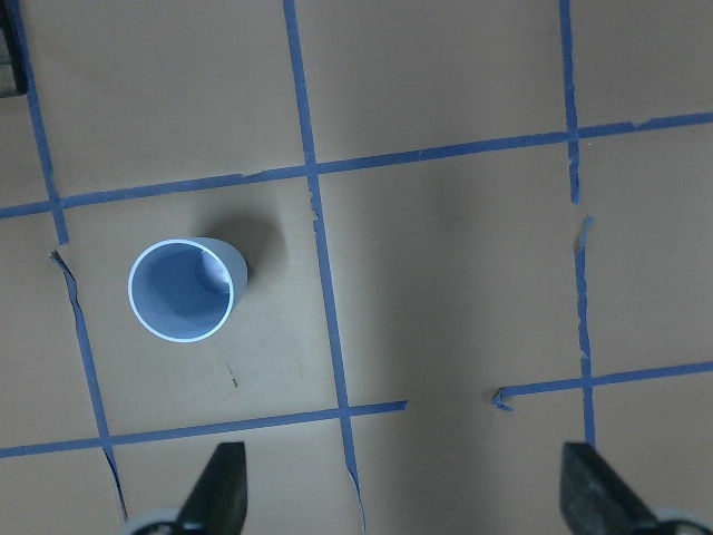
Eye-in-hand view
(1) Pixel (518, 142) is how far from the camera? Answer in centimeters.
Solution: 46.9 centimeters
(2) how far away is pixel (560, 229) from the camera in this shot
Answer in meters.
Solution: 0.482 meters
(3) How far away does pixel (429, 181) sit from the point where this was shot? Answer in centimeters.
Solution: 47.5 centimeters
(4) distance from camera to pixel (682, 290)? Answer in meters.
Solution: 0.492 meters
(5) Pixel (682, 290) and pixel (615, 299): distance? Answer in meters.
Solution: 0.064 meters
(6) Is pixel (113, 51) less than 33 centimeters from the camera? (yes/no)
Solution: no
